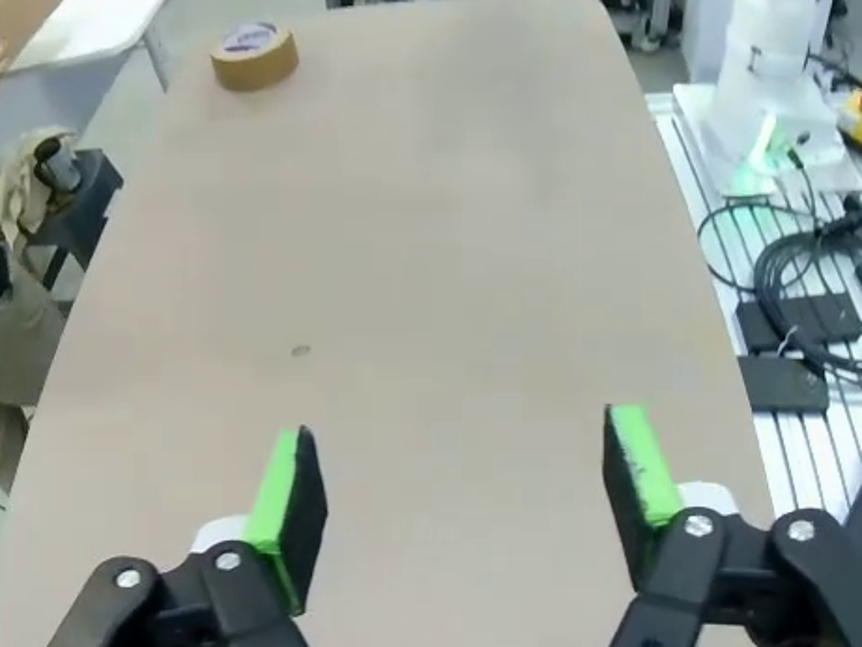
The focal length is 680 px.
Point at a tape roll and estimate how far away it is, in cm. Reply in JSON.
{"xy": [255, 57], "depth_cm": 79.3}
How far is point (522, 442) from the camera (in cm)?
47.5
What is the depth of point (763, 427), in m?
0.597
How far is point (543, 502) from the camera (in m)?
0.442
